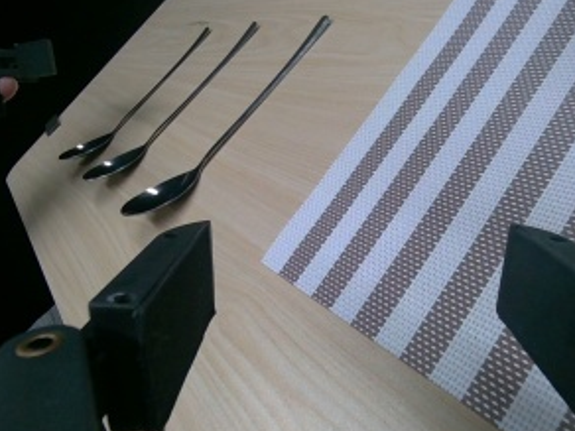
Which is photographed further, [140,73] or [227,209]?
[140,73]

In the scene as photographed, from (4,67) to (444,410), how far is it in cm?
38.6

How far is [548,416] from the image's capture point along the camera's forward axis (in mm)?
103

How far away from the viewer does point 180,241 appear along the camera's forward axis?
2.95 inches

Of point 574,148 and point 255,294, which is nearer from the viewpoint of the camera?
point 574,148

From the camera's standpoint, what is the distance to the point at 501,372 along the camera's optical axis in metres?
0.11

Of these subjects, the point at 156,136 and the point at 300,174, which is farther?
the point at 156,136

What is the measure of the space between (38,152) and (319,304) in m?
0.49

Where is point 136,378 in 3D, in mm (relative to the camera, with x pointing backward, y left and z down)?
(-57, 20, 21)

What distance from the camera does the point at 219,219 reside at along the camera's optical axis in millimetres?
233

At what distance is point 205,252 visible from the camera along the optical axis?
0.267 ft

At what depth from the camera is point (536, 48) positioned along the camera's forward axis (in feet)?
0.55

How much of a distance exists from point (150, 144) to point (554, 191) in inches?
11.44

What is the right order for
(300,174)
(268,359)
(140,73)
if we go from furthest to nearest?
(140,73) > (300,174) > (268,359)

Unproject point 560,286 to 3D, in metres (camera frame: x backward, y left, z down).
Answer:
(-0.075, -0.050, 0.013)

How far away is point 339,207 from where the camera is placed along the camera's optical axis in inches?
7.30

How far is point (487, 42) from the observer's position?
0.615ft

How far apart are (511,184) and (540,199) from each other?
0.039 ft

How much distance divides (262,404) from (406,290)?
0.215 ft

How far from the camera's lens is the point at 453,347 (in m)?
0.13

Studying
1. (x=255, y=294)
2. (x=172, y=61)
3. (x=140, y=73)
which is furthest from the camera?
(x=140, y=73)

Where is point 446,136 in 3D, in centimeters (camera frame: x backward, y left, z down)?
(-17.2, -6.5, -3.2)

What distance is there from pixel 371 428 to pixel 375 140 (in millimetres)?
121
